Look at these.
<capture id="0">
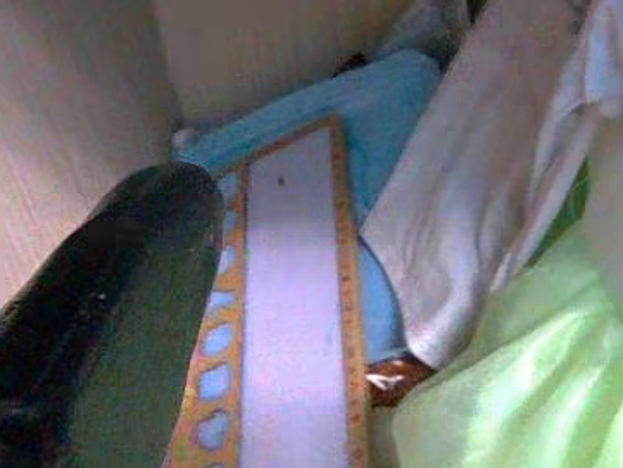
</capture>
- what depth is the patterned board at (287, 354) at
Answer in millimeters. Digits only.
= 479
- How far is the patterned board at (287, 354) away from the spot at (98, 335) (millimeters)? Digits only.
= 417
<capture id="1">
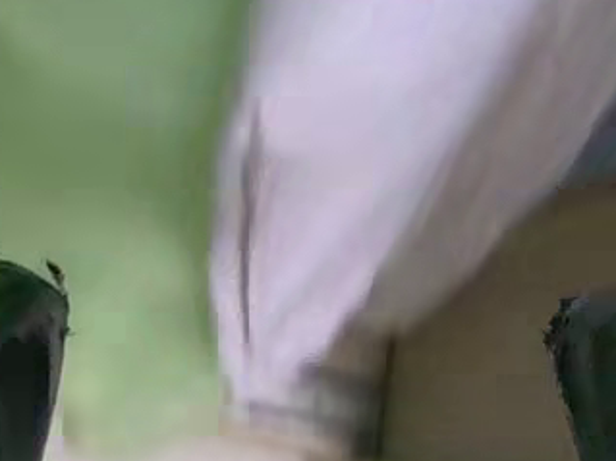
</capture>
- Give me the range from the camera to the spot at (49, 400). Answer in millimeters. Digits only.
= 93
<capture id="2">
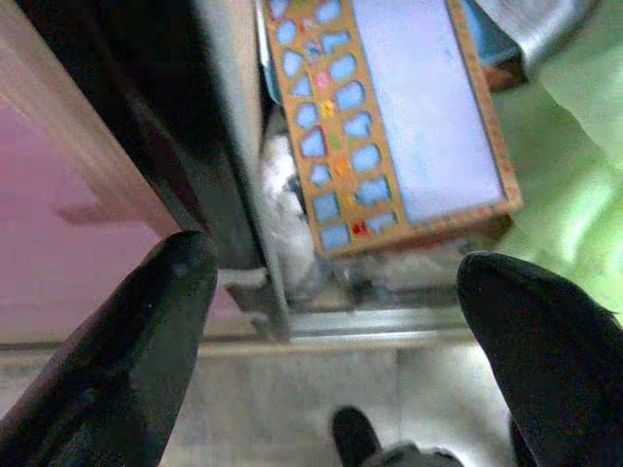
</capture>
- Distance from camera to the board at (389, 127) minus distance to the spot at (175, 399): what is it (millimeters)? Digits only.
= 259
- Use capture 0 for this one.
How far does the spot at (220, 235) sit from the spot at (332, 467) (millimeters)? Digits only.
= 353
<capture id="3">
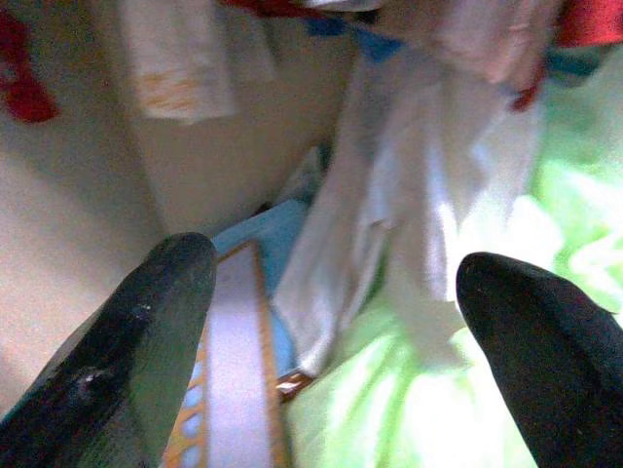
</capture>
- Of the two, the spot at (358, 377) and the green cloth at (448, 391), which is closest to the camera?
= green cloth at (448, 391)
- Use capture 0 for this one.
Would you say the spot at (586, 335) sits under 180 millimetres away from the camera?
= No.
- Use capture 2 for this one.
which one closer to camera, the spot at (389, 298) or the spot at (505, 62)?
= spot at (505, 62)
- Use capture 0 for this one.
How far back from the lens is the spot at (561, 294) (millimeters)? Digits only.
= 329
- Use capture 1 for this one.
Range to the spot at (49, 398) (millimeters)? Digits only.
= 92
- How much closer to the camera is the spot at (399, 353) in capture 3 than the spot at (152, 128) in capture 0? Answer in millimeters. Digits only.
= 253
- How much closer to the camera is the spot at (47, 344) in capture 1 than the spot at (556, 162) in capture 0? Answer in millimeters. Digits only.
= 246
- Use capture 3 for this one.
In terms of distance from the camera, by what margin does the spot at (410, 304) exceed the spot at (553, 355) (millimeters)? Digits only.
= 226
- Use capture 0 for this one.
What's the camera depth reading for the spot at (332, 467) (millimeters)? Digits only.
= 431
